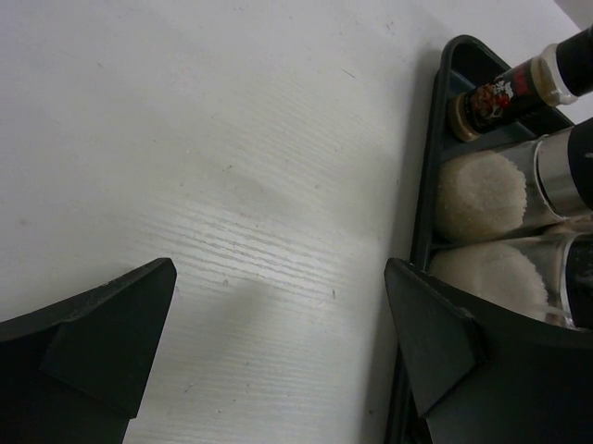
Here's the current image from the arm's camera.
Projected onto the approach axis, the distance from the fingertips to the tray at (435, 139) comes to 125 mm.
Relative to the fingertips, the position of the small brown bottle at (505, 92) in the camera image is higher.
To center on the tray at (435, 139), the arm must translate right.
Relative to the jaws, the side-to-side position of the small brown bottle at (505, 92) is 156 mm right.
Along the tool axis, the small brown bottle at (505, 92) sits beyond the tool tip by 149 mm.
